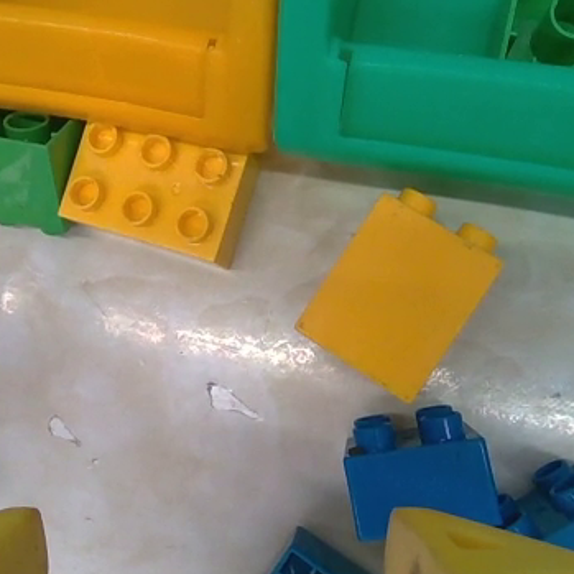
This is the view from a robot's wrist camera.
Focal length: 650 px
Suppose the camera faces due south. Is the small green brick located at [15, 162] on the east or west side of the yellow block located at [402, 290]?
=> east
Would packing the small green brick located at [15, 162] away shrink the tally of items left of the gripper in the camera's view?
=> yes
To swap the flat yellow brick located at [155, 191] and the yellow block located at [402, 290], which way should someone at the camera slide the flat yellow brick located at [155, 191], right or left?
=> right
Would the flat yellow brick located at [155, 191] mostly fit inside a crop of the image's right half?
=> no
